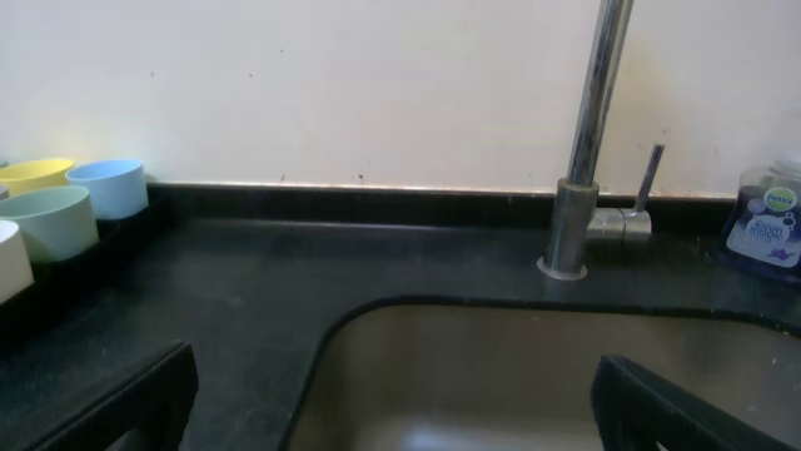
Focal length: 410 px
side offset the tap at (x=588, y=149) - right 16 cm
tool tip to the tap at (x=588, y=149) along axis - 28 cm
